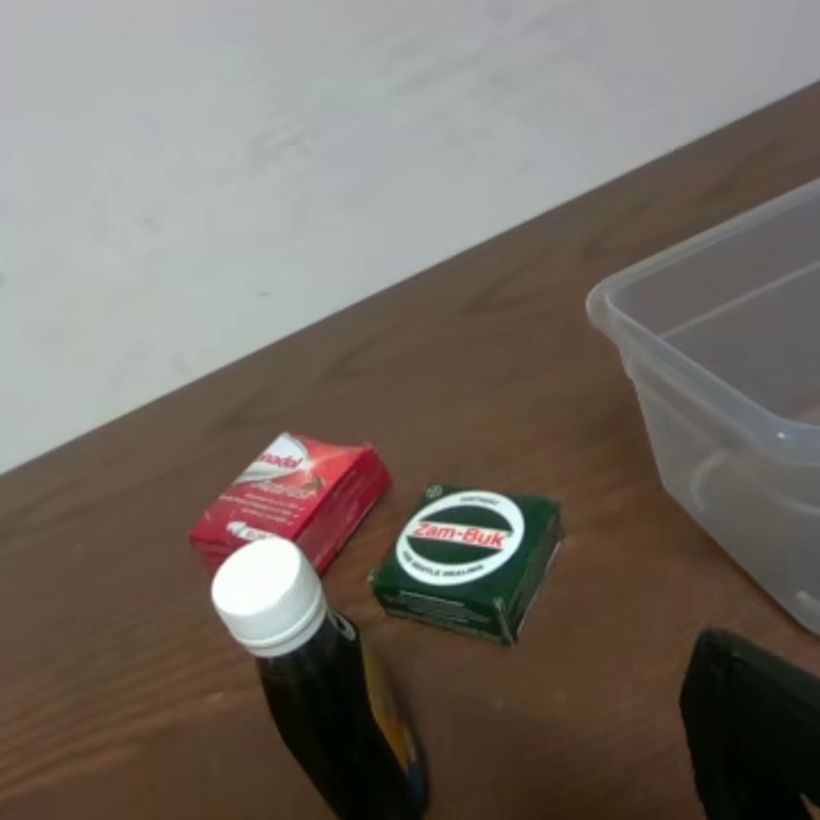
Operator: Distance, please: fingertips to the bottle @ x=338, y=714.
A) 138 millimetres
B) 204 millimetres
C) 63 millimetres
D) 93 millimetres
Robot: A
